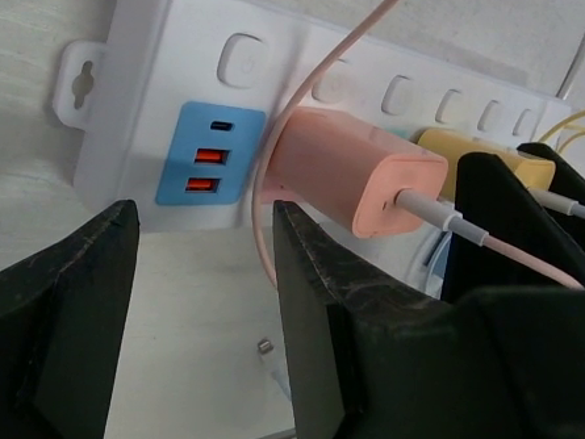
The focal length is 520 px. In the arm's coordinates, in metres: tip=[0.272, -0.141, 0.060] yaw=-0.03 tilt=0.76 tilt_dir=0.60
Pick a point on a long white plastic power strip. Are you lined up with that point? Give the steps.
Long white plastic power strip: at (188, 40)
Going straight down, the gripper lands at: (178, 192)
Error right in the image ≈ 0.006 m
Error up in the image ≈ 0.047 m
Image right, in the arm's axes = (cos(yaw), sin(yaw)) = (cos(-0.03), sin(-0.03)) = (1.000, -0.030)
Image up, in the arm's axes = (-sin(yaw), cos(yaw)) = (0.030, 1.000)
Move = error right × image right + error up × image up = 0.006 × (1.000, -0.030) + 0.047 × (0.030, 1.000) = (0.007, 0.047) m
Target = tip + move = (0.272, -0.141) + (0.007, 0.047) = (0.279, -0.094) m
Distance to move = √(0.007² + 0.047²) = 0.048 m
Lined up (within 0.02 m)? 0.048 ≥ 0.02, so no
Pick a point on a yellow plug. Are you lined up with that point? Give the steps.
Yellow plug: at (537, 171)
Going straight down, the gripper lands at: (178, 192)
Error right in the image ≈ 0.142 m
Error up in the image ≈ -0.019 m (measured in the arm's xy plane; from this camera angle, the point appears above the landing spot)
Image right, in the arm's axes = (cos(yaw), sin(yaw)) = (cos(-0.03), sin(-0.03)) = (1.000, -0.030)
Image up, in the arm's axes = (-sin(yaw), cos(yaw)) = (0.030, 1.000)
Move = error right × image right + error up × image up = 0.142 × (1.000, -0.030) + (-0.019) × (0.030, 1.000) = (0.141, -0.023) m
Target = tip + move = (0.272, -0.141) + (0.141, -0.023) = (0.413, -0.164) m
Distance to move = √(0.141² + (-0.023)²) = 0.143 m
Lined up (within 0.02 m)? 0.143 ≥ 0.02, so no
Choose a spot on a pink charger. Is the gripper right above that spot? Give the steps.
Pink charger: at (341, 162)
Going straight down, the gripper lands at: (178, 192)
Error right in the image ≈ 0.037 m
Error up in the image ≈ 0.012 m
Image right, in the arm's axes = (cos(yaw), sin(yaw)) = (cos(-0.03), sin(-0.03)) = (1.000, -0.030)
Image up, in the arm's axes = (-sin(yaw), cos(yaw)) = (0.030, 1.000)
Move = error right × image right + error up × image up = 0.037 × (1.000, -0.030) + 0.012 × (0.030, 1.000) = (0.037, 0.011) m
Target = tip + move = (0.272, -0.141) + (0.037, 0.011) = (0.309, -0.130) m
Distance to move = √(0.037² + 0.011²) = 0.039 m
Lined up (within 0.02 m)? 0.039 ≥ 0.02, so no
